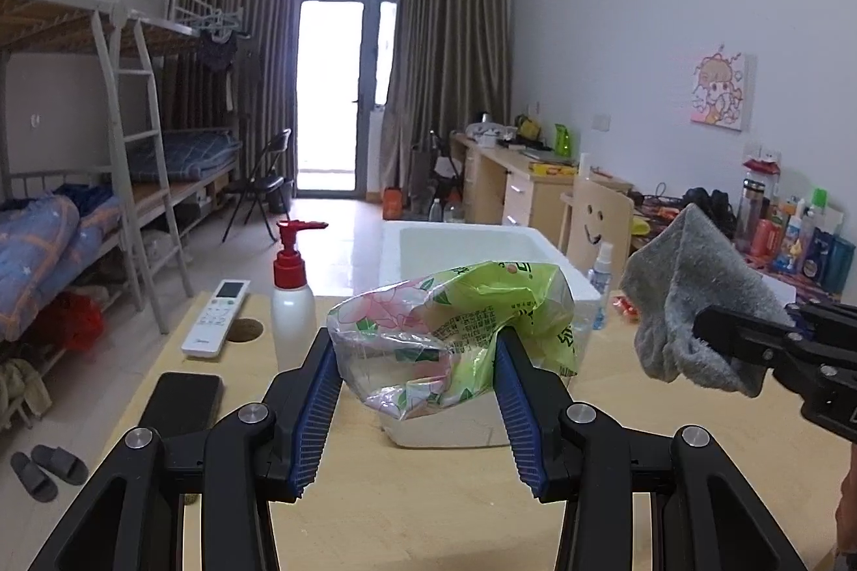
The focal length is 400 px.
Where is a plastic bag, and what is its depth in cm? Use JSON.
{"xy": [414, 345], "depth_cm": 10.7}
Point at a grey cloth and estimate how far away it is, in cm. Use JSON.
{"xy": [689, 272], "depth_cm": 16.2}
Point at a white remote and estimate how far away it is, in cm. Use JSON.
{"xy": [204, 339], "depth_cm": 42.4}
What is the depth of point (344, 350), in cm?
10.6
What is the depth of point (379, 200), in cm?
386.2
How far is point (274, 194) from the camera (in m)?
3.202
